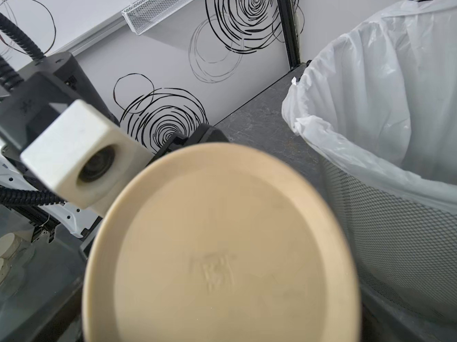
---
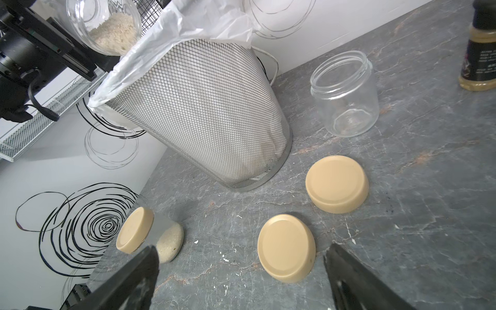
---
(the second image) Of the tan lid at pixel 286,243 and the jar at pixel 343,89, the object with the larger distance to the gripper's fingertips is the jar.
